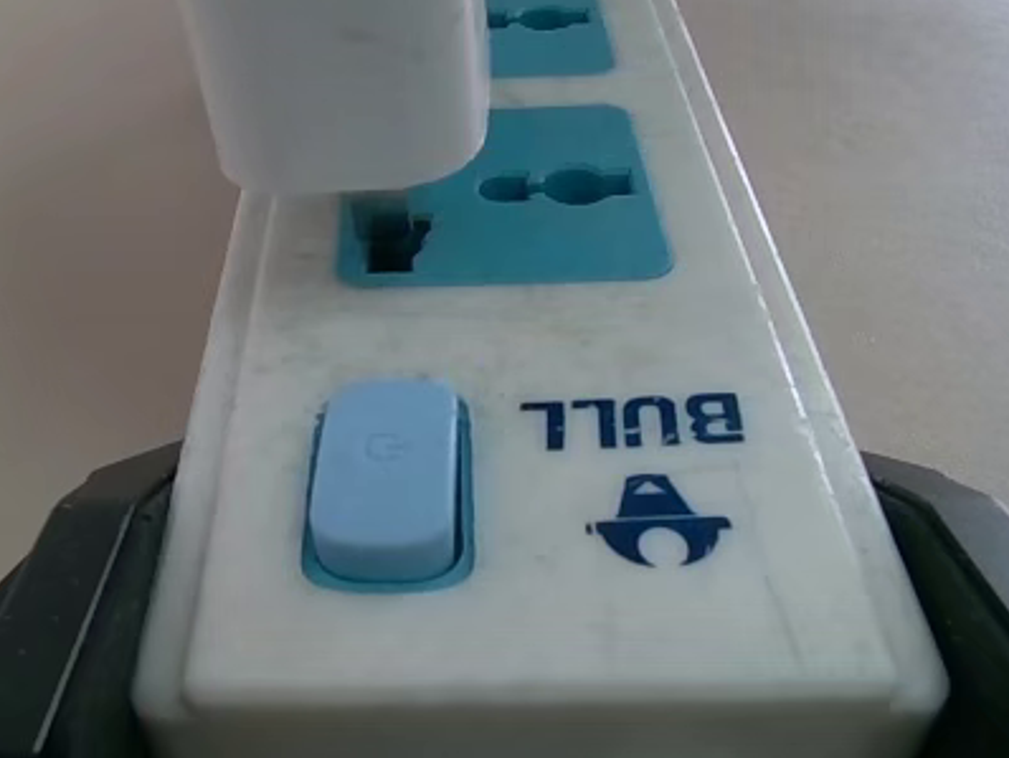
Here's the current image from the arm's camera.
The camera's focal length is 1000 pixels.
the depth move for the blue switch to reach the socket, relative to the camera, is farther
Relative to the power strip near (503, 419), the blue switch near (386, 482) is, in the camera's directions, 1.0 cm to the left, 0.5 cm down and 0.8 cm back.
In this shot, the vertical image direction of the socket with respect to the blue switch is up.
